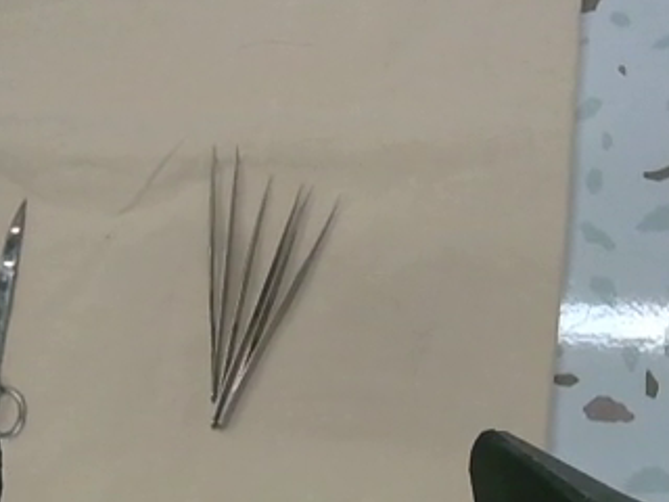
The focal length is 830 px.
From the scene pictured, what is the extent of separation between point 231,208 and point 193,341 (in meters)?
0.073

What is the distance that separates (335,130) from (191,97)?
84 mm

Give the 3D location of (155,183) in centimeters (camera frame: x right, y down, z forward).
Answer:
(-9.8, -3.7, 44.8)

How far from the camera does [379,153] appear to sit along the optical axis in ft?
1.401

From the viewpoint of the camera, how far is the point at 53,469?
0.420 metres

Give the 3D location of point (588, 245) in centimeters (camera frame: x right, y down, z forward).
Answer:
(11.7, -0.1, 40.1)

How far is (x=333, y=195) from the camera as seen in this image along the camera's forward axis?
1.400 ft

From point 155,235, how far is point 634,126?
0.242 metres

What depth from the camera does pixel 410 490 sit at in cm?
38.6

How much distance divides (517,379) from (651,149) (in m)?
0.123

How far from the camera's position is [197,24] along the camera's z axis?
0.465 metres

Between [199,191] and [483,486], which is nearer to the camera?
[483,486]

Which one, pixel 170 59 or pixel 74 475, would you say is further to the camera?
pixel 170 59

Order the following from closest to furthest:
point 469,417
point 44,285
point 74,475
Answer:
point 469,417
point 74,475
point 44,285

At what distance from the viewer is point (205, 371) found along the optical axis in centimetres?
41.7

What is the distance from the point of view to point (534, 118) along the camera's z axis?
417mm

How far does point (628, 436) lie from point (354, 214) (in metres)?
0.165

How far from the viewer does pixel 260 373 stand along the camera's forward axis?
0.412m

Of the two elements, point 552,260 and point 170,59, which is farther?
point 170,59

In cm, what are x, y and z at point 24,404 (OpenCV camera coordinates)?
(-17.1, 8.4, 43.1)

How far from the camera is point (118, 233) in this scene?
44.5 cm

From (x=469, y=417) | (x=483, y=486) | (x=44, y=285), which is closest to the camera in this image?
(x=483, y=486)

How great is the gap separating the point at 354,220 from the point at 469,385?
99mm
